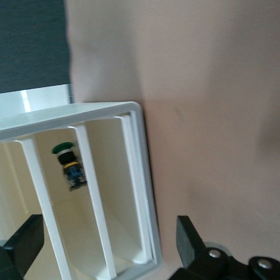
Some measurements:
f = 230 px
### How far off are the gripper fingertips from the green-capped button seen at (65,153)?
The green-capped button seen at (65,153) lies roughly 24.6 centimeters from the fingertips.

